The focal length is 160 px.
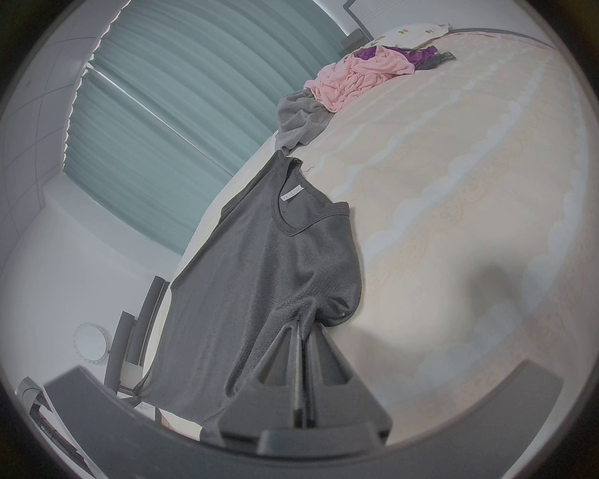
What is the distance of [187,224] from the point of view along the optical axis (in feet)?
6.311

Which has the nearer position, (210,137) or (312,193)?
(312,193)

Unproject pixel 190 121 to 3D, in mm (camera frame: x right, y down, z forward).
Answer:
(-1004, -1078, 1097)

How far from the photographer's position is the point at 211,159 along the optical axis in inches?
55.15

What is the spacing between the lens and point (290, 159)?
10.24 inches

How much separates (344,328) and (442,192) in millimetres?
104

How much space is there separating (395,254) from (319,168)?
0.161 metres

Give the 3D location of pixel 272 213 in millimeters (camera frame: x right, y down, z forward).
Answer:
(-37, -34, 214)

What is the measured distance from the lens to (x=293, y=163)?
0.852 ft

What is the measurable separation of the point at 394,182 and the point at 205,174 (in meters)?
1.869

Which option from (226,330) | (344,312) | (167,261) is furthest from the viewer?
(167,261)

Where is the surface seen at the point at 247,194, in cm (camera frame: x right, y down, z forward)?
(-11.7, -9.8, 34.2)

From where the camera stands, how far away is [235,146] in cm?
135.1

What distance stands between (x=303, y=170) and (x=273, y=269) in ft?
0.561

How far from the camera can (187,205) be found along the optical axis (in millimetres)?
1725

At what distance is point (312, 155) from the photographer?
251 mm

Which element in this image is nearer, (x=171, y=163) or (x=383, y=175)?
(x=383, y=175)

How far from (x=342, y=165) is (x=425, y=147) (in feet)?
0.300

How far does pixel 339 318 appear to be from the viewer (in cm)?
8.5

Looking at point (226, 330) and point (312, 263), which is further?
point (226, 330)

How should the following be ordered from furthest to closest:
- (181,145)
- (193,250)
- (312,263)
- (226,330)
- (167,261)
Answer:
1. (167,261)
2. (181,145)
3. (193,250)
4. (226,330)
5. (312,263)

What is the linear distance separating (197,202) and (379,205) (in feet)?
6.914

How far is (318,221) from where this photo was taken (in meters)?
0.133
